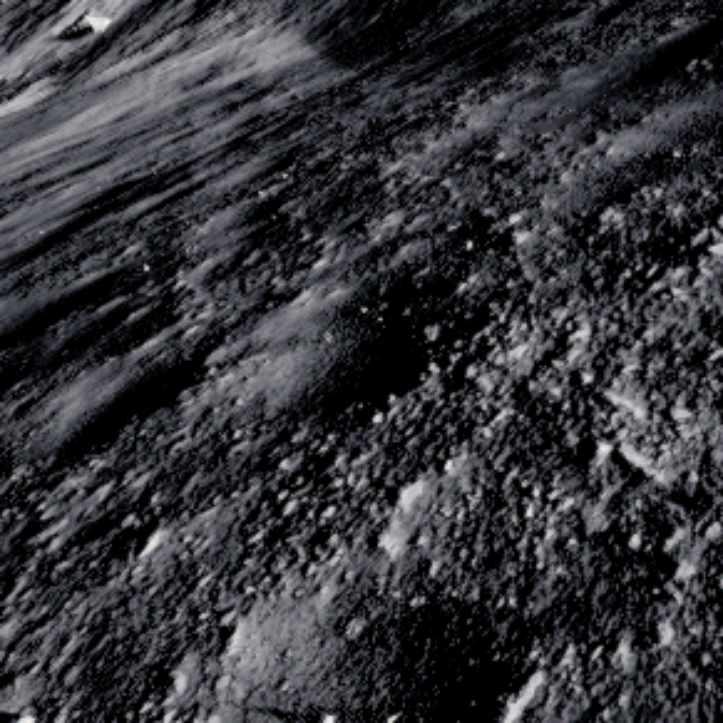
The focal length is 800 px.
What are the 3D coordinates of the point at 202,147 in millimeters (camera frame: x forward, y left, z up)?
(9496, 1734, 2407)

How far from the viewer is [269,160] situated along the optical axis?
689 cm

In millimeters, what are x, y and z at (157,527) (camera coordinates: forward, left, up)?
(2212, 534, -455)

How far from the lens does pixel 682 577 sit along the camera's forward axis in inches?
53.3

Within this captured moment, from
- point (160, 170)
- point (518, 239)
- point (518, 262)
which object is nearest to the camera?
point (518, 262)

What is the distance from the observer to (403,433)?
2.13 meters

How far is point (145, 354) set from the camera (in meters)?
3.57

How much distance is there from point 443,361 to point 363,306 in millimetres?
728

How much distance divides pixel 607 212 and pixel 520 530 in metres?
1.74

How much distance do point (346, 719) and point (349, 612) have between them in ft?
0.85

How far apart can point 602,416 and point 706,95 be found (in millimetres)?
2662

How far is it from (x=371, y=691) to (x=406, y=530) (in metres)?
0.42

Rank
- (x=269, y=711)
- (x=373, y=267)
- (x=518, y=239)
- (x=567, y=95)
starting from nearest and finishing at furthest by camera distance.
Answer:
(x=269, y=711) < (x=518, y=239) < (x=373, y=267) < (x=567, y=95)

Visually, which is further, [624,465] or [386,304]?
[386,304]

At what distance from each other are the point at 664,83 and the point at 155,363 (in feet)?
10.1

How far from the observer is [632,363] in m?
1.99

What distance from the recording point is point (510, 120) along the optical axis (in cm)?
489

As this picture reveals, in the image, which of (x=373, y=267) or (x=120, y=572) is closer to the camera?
(x=120, y=572)

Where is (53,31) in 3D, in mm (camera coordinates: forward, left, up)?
(31263, 10917, 11925)

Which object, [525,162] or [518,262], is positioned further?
[525,162]

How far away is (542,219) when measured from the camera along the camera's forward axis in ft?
10.4

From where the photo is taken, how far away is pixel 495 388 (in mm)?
2148

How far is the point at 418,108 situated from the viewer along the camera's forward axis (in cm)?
652
